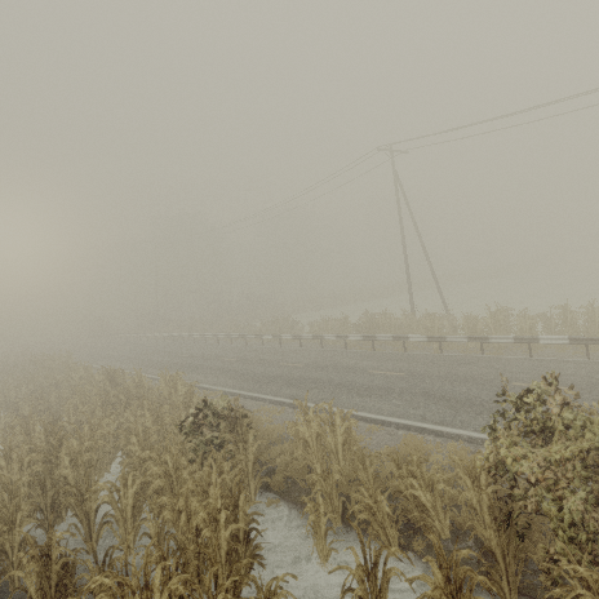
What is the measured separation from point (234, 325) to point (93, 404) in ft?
77.0

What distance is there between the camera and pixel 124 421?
1406cm

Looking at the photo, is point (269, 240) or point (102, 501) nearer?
point (102, 501)

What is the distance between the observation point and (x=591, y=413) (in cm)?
571

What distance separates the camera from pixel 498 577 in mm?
5912

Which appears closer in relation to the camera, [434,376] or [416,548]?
[416,548]

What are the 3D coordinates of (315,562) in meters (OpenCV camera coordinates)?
(0.31, 4.62, 7.73)

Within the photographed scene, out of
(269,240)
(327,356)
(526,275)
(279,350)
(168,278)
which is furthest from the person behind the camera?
(269,240)

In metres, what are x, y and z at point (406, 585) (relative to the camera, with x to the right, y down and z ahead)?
(1.70, 4.48, 6.82)

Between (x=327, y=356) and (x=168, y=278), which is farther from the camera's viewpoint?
(x=168, y=278)

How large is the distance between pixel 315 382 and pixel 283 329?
14.7 meters

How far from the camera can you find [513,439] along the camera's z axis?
6.09 meters

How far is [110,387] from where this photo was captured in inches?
728

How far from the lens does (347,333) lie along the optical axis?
25.5 metres

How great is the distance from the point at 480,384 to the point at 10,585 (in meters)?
12.5

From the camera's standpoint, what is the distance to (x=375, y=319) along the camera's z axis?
24081mm

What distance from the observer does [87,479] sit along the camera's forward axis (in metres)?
9.10

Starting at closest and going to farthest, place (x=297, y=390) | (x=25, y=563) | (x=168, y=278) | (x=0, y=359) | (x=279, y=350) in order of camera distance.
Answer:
(x=25, y=563), (x=297, y=390), (x=279, y=350), (x=0, y=359), (x=168, y=278)

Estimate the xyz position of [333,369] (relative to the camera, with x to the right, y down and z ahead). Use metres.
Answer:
(1.56, 3.08, 18.60)
